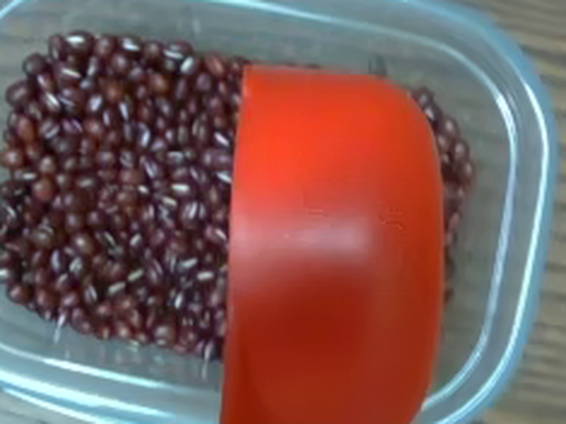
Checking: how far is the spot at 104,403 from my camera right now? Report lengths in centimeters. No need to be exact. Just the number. 19
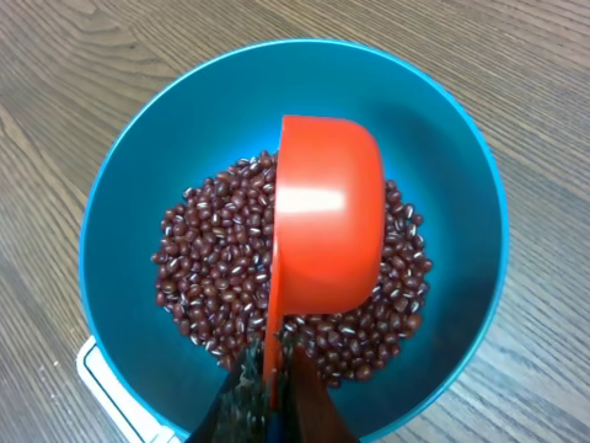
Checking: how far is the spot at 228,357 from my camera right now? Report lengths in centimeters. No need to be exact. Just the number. 18
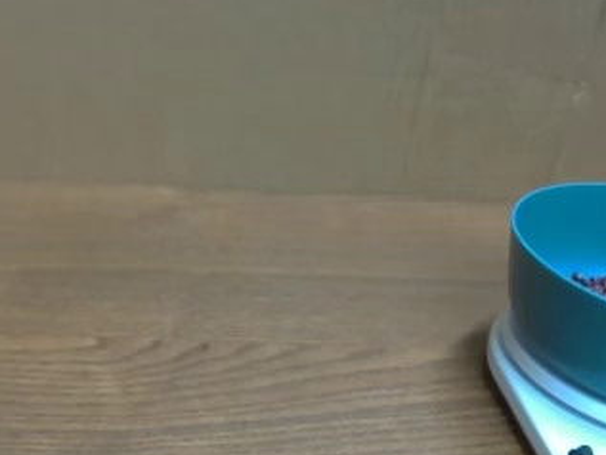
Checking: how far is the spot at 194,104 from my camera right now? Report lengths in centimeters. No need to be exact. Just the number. 58
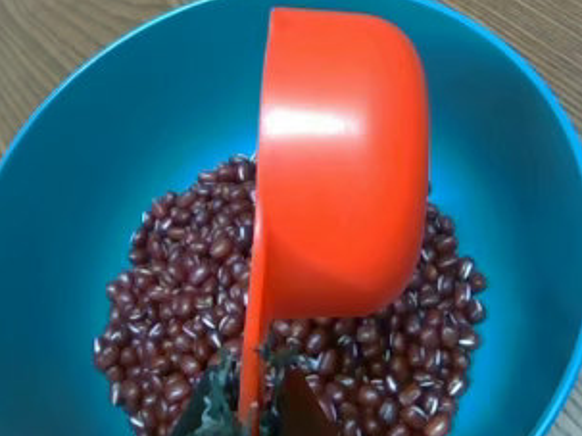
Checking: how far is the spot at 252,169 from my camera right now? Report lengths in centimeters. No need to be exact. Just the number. 23
